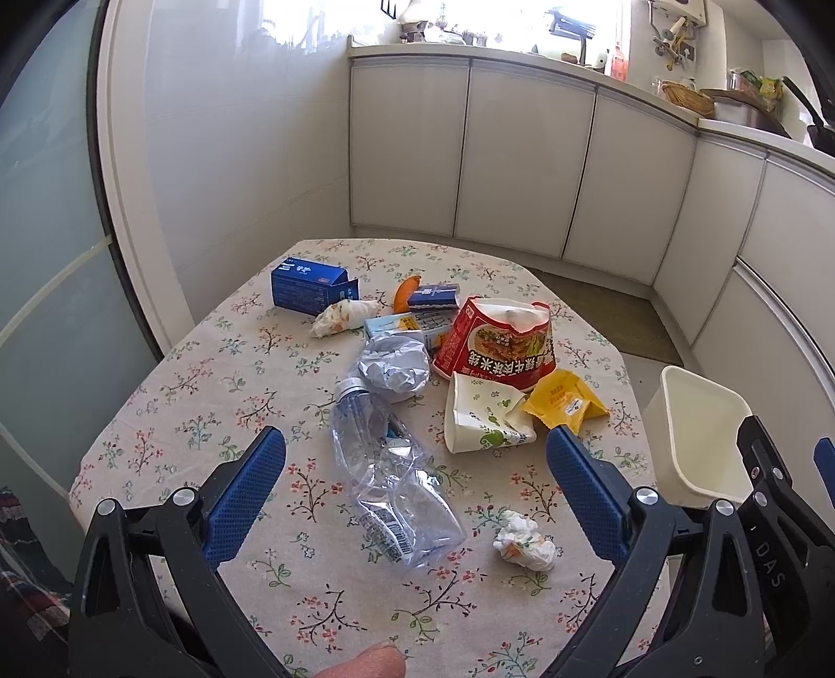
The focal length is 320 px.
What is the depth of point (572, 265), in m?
1.07
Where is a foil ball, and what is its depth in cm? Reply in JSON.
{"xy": [394, 368], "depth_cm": 28.9}
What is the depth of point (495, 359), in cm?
31.2
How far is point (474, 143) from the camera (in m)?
0.88
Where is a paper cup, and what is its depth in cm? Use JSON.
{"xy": [483, 420], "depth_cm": 27.7}
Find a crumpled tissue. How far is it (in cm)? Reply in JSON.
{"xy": [525, 540], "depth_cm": 19.9}
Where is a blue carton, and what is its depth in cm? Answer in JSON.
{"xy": [308, 285], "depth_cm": 40.5}
